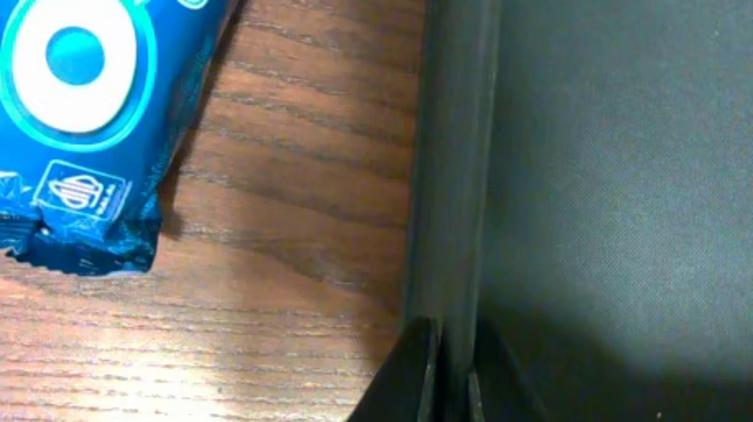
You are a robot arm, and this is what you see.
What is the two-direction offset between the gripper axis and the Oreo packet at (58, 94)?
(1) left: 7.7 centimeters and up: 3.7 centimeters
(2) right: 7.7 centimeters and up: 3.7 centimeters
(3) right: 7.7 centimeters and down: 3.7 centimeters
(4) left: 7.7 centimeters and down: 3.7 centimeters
1
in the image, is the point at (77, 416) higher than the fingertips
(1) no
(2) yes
1
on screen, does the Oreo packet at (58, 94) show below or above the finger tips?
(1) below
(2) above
2
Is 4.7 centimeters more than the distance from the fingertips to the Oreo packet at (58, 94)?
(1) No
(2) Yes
1
